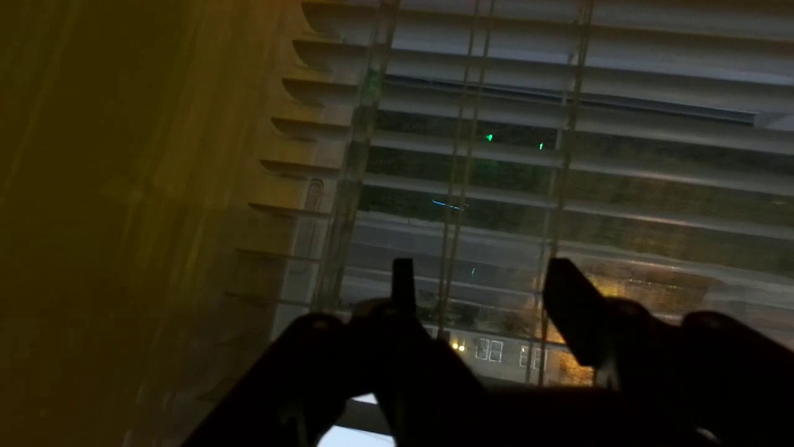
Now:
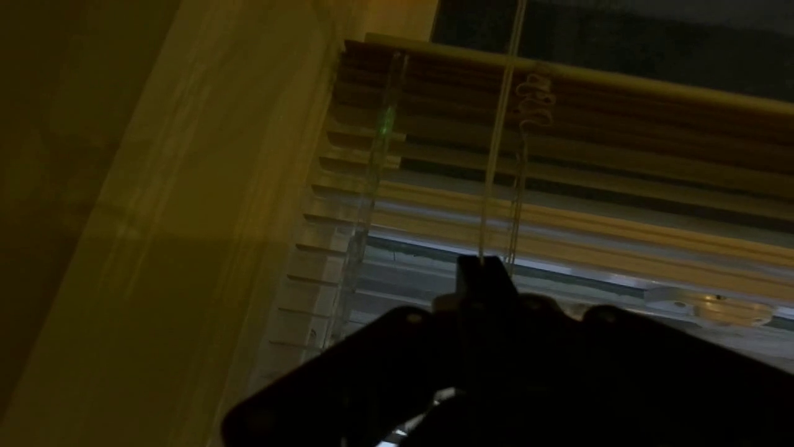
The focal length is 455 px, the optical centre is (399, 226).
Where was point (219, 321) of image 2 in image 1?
[185, 112]
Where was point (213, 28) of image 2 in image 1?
out of view
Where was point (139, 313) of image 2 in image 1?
[69, 97]
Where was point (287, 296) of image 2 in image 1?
[282, 96]
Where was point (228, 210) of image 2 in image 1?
out of view
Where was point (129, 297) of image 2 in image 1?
[53, 74]
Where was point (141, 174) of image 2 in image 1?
out of view
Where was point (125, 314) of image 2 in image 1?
[49, 97]
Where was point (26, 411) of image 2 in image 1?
out of view
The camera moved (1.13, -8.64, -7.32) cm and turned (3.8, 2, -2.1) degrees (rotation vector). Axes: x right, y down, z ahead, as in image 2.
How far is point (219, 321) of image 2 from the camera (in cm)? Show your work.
In image 1: (185, 112)
Lens distortion: small
Corrected for the turn = (185, 112) rotated by (-3.8, -2, 2.1) degrees = (172, 134)
Parallax in y = 134 - 321 = -187 px
Pixels from centre = 134 - 226 = -92 px
Depth = (focal length × move down - pixels from centre × move ahead) / parallax = (455 × (-8.64) - (-92) × (-7.32)) / (-187) = (-3931.2 - 673.44) / (-187) = -4604.64 / (-187) = 24.6 cm
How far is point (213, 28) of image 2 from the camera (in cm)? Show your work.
In image 1: out of view, so can't triangulate
Depth ≈ 28.3 cm
